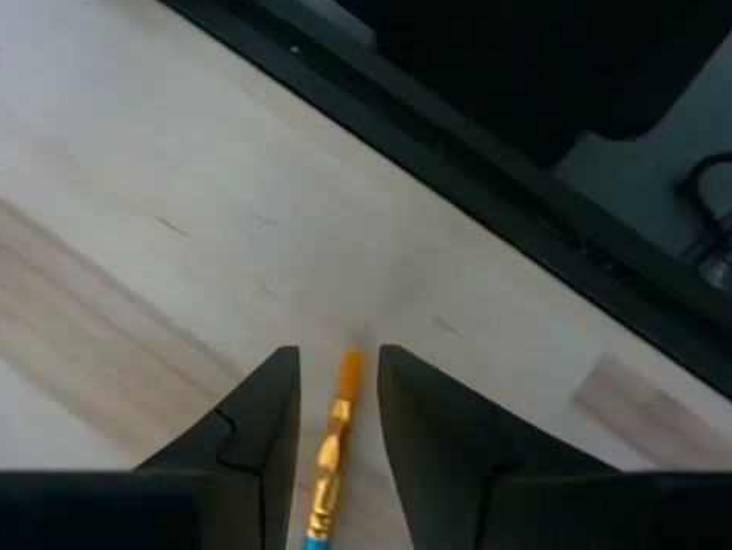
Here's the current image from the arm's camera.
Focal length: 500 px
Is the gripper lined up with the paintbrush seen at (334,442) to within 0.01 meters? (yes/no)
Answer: no
